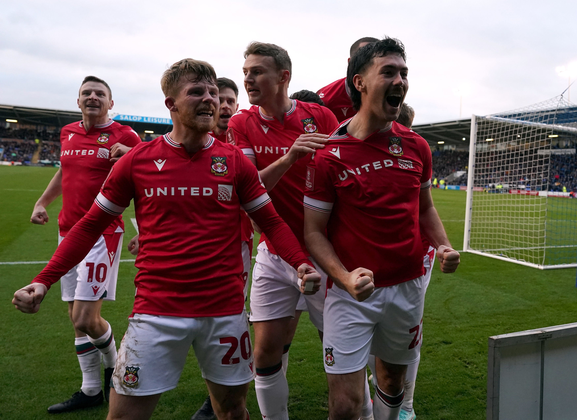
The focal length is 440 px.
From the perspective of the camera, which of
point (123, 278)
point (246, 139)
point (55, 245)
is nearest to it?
point (246, 139)

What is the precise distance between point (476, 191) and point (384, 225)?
1315 cm

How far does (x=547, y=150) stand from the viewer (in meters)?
15.7

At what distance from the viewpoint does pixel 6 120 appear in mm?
53250

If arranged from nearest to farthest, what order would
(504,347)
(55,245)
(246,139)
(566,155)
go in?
(504,347)
(246,139)
(55,245)
(566,155)

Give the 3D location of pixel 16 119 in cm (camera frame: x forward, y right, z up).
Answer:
(5338, -3315, 1107)

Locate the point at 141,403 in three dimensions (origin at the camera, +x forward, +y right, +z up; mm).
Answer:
(1950, -655, -864)

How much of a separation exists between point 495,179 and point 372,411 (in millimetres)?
12866

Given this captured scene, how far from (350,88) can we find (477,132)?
8.41 m

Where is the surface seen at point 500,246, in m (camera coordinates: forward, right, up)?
(10.94, 5.31, -0.91)

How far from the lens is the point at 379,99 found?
7.10 ft

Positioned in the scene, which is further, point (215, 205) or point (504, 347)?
point (215, 205)

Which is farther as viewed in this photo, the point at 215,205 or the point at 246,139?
the point at 246,139

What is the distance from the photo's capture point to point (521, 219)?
16.6 m

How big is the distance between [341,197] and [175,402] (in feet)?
7.36

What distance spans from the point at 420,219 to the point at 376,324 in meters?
0.71

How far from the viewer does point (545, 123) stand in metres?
10.2

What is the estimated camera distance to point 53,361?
13.1ft

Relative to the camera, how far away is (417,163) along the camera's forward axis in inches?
91.6

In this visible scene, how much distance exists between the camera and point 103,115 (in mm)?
3691

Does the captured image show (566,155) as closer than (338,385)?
No

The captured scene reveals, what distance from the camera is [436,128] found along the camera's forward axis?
132 feet

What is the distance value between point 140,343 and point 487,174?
1319cm
